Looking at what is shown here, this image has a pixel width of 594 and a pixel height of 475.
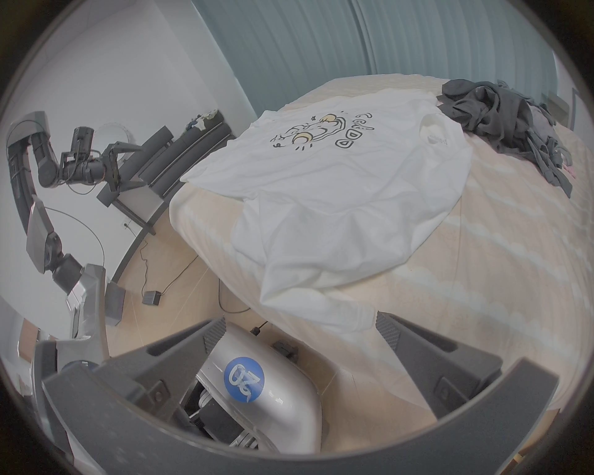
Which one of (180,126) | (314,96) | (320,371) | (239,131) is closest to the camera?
(320,371)

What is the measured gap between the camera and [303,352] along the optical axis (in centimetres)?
46.1

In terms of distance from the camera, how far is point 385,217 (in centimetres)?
13.4

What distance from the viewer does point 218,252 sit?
0.236 m

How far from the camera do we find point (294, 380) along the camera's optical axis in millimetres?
247

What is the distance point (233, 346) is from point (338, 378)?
13.36 inches

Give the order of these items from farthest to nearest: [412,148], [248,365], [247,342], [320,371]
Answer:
[320,371], [247,342], [248,365], [412,148]

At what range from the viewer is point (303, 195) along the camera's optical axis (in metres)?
0.203

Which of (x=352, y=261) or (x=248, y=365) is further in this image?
(x=248, y=365)

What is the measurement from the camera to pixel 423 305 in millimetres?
102

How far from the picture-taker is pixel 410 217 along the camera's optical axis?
0.421ft

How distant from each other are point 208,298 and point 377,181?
852 millimetres

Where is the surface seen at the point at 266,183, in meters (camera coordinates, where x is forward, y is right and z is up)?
(0.250, -0.049, 0.088)

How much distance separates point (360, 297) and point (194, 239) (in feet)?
1.061

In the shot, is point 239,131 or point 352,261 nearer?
point 352,261

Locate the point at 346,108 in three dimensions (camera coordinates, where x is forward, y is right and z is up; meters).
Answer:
(0.362, 0.140, 0.363)

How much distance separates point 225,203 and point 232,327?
1.004 ft

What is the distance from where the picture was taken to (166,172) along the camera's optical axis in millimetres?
1315

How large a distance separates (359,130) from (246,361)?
0.525 metres

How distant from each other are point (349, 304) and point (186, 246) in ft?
4.089

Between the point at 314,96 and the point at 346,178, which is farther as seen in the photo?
the point at 314,96

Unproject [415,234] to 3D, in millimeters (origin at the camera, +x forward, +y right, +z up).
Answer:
(122, 106, 3)

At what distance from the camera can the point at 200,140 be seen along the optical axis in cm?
150.8
